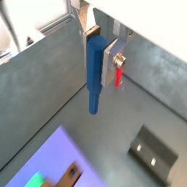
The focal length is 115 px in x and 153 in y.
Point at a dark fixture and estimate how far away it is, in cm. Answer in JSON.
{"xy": [153, 154], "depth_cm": 37.5}
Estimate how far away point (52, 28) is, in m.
0.892
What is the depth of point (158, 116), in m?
0.451
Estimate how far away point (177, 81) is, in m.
0.451
